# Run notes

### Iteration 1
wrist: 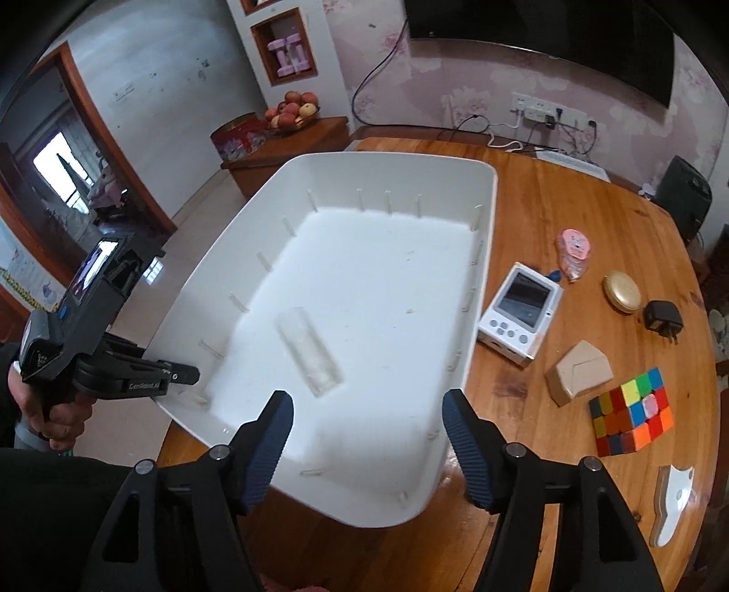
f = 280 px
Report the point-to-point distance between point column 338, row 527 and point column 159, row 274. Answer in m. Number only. 2.003
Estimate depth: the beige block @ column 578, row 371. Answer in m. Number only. 0.185
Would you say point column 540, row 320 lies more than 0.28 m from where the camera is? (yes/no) no
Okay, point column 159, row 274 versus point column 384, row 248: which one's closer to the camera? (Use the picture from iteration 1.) point column 384, row 248

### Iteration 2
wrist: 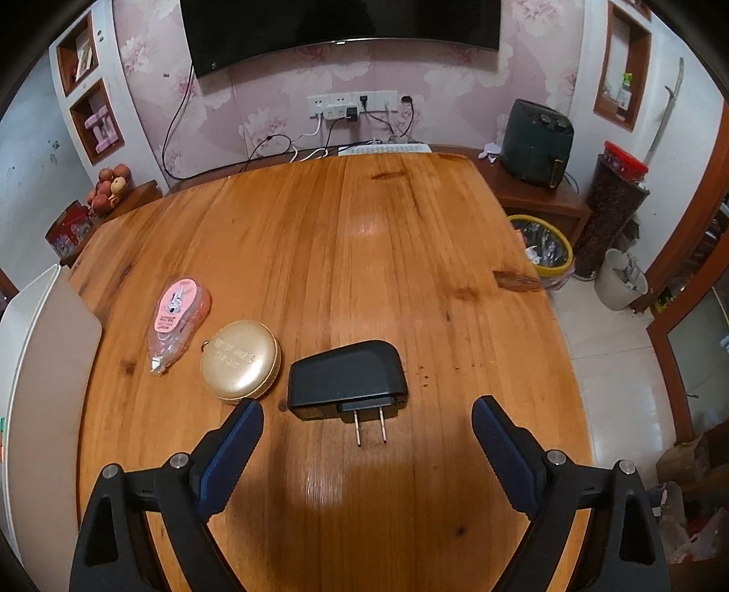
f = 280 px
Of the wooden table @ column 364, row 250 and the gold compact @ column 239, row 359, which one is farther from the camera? wooden table
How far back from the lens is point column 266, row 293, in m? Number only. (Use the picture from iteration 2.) 0.202
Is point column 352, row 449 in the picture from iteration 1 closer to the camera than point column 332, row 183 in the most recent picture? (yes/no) yes
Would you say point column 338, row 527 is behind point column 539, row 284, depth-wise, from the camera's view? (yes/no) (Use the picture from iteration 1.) no
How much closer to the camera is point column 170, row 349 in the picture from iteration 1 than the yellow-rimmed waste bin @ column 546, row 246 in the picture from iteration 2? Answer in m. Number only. 0.590
